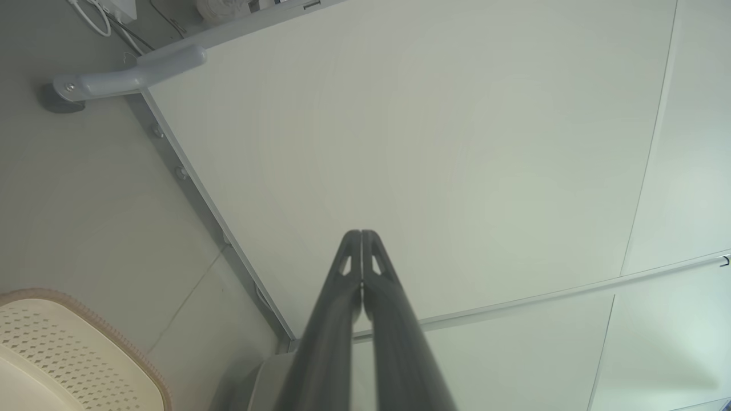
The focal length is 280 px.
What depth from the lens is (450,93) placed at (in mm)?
583

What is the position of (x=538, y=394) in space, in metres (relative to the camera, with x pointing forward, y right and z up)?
(1.109, 0.718, -0.812)

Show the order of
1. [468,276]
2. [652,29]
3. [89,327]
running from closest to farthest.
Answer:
[89,327]
[652,29]
[468,276]

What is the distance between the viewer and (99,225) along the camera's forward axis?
490 millimetres

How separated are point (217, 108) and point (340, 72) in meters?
0.281

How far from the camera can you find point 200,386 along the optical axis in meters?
0.615

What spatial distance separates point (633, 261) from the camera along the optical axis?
789 millimetres

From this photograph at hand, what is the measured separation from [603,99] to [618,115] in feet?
0.189

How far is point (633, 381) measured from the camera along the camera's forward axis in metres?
1.044

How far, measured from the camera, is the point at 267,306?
968mm

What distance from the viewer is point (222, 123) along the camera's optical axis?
62.3cm

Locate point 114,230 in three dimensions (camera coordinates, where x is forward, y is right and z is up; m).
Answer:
(0.515, -0.475, -0.062)

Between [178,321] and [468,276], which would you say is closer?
[178,321]

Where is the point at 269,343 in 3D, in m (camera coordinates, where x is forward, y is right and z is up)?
(0.936, -0.318, -0.493)

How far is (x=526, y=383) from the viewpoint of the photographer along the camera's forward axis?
3.534 feet

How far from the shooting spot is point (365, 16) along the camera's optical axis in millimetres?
517

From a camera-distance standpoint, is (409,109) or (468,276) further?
(468,276)

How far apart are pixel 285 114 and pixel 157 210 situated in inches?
14.35

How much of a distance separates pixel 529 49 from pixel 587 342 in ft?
3.312

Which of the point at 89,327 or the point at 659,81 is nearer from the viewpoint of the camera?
the point at 89,327

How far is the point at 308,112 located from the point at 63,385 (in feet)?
1.955

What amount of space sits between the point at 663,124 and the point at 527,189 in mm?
321

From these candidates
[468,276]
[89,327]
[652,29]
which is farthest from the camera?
[468,276]
